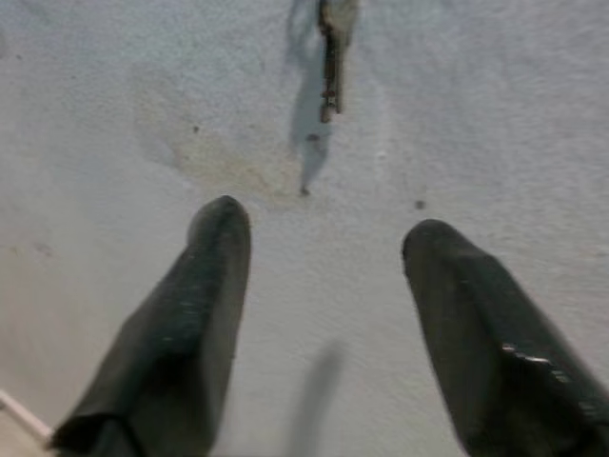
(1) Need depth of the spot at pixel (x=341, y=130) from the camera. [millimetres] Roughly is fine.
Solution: 152 mm
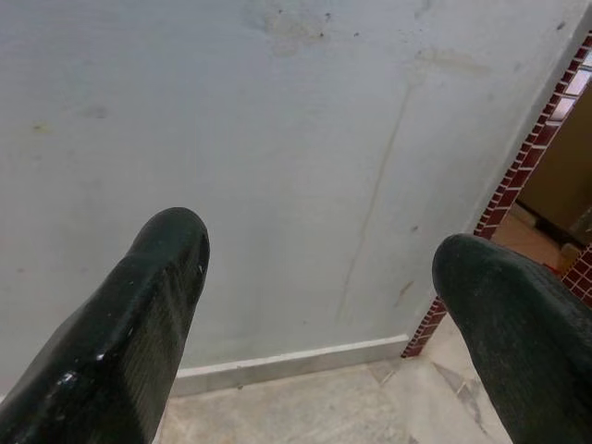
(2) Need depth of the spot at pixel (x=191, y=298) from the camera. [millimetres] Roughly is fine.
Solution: 88 mm
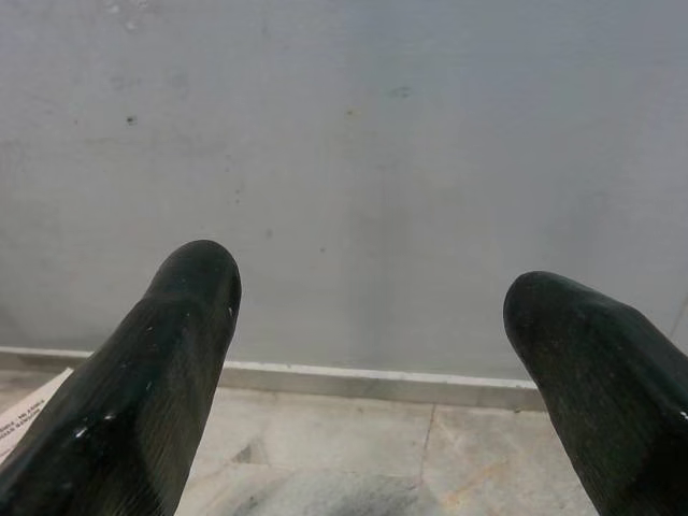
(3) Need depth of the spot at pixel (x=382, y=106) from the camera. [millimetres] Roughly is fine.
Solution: 569 mm
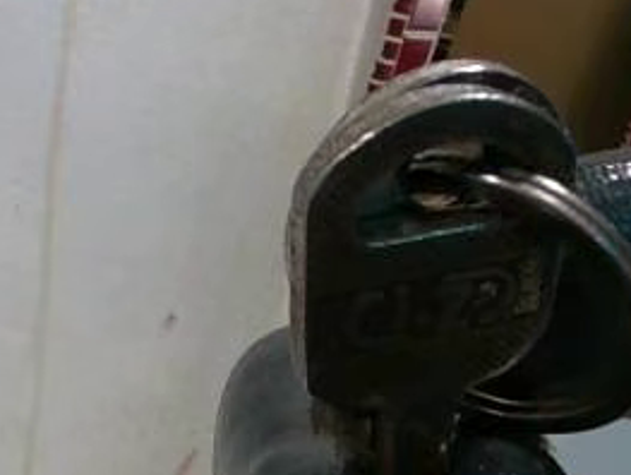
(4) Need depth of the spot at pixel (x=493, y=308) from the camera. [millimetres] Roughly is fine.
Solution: 74 mm
